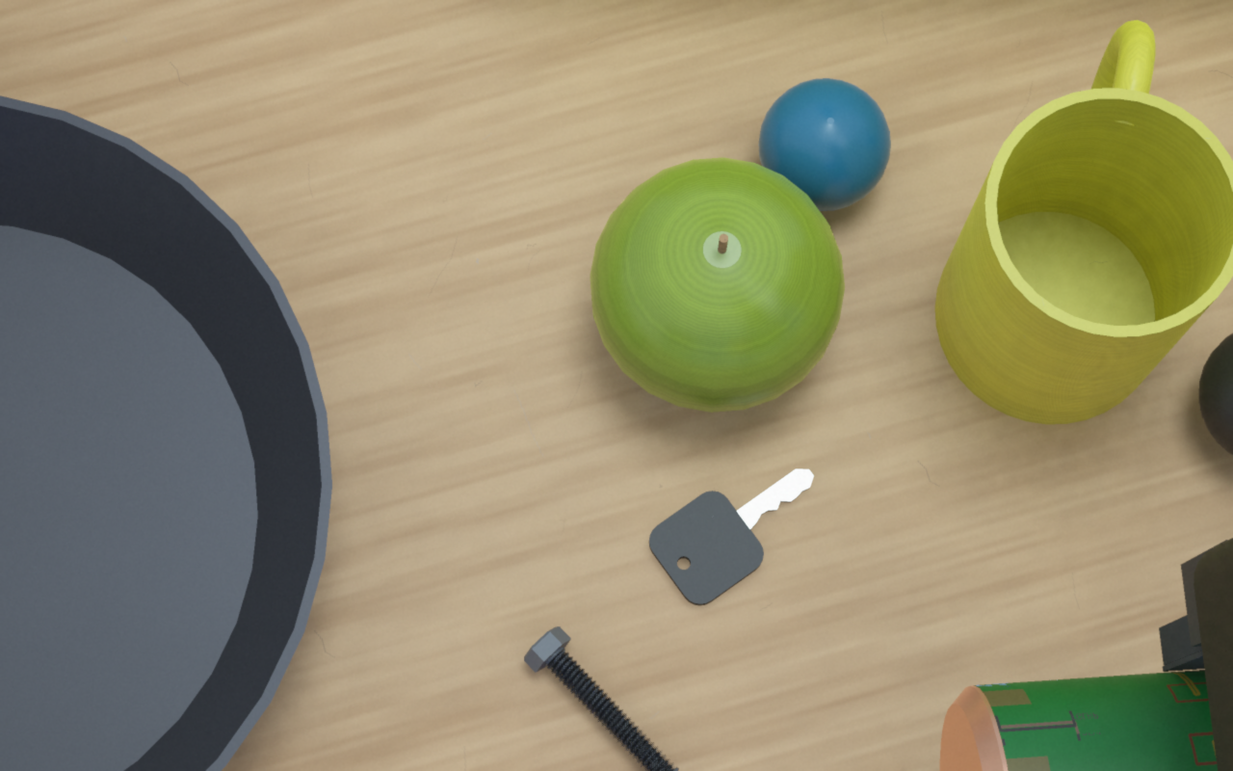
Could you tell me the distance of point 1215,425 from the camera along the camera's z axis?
2.179 ft

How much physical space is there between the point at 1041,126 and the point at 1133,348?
0.213ft

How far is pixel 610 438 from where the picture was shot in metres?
0.688

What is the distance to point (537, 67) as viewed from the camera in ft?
2.355

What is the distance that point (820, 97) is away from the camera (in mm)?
675

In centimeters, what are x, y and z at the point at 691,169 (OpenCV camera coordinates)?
(2.1, -6.1, 65.0)

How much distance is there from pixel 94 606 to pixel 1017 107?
0.320 metres

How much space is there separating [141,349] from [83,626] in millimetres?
85

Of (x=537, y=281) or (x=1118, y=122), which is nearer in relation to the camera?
(x=1118, y=122)

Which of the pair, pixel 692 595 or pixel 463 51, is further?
pixel 463 51

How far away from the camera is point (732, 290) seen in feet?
2.067

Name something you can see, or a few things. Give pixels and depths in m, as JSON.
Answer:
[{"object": "key", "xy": [718, 539], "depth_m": 0.677}, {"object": "ball", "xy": [826, 142], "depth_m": 0.670}]

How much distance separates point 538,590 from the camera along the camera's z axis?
67.7 cm

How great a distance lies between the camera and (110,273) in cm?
69.7

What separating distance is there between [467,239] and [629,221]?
7.7 cm

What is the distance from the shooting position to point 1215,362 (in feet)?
2.179

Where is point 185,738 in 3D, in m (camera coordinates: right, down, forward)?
(-0.122, 0.100, 0.648)
